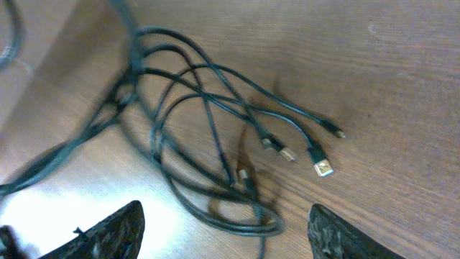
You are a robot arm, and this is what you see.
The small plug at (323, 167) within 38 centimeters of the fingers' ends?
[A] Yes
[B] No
A
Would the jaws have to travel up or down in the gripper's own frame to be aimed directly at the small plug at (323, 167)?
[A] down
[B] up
A
